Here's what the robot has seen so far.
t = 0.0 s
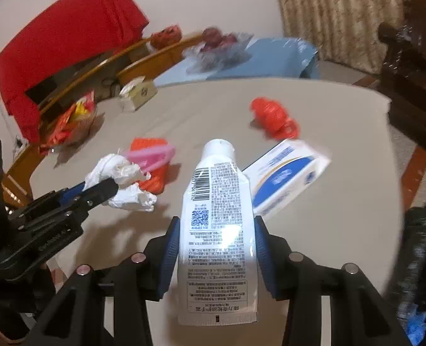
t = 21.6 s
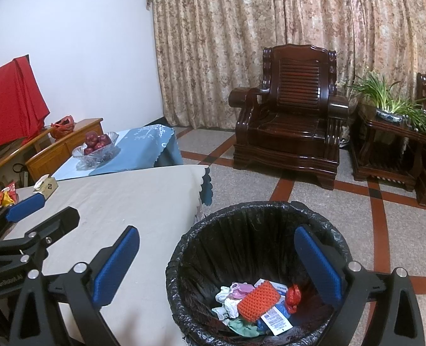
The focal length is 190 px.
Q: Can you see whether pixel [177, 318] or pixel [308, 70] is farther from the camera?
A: Pixel [308, 70].
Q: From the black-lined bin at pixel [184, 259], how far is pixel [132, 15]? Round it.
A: 2.83 m.
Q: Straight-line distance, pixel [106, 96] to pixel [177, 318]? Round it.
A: 2.29 m.
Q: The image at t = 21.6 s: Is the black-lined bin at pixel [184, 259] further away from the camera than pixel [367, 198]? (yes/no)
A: No.
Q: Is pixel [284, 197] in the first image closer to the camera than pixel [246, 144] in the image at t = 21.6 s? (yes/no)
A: Yes.
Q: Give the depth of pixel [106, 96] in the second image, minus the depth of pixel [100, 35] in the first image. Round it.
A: 0.95 m.
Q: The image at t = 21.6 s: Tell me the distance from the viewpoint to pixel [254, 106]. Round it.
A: 1.39 m.
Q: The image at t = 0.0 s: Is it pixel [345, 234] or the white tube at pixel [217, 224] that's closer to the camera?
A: The white tube at pixel [217, 224].
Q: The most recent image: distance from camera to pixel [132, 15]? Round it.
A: 1.75 m.
